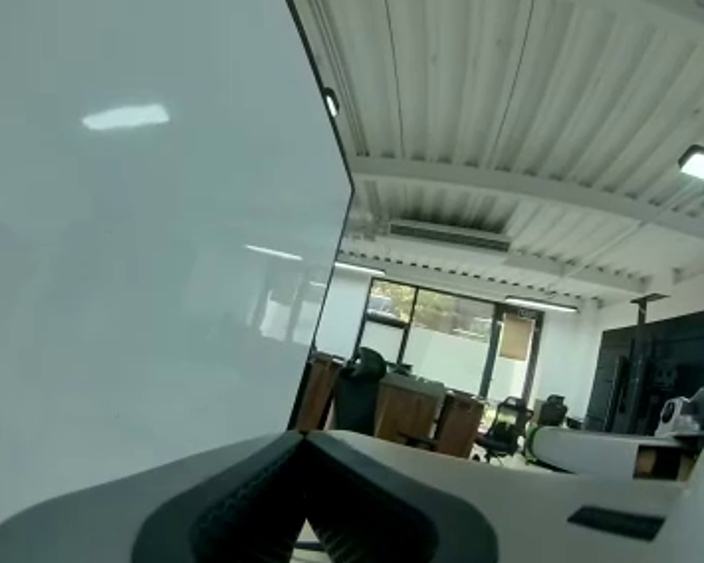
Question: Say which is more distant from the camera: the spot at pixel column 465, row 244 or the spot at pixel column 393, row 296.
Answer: The spot at pixel column 393, row 296.

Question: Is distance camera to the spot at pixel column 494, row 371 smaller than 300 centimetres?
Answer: No.

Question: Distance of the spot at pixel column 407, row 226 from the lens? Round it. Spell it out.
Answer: Three hundred fifty-six centimetres.

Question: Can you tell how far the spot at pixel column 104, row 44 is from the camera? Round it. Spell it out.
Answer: Fifteen centimetres.

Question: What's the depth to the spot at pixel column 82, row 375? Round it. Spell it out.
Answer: Twenty centimetres.

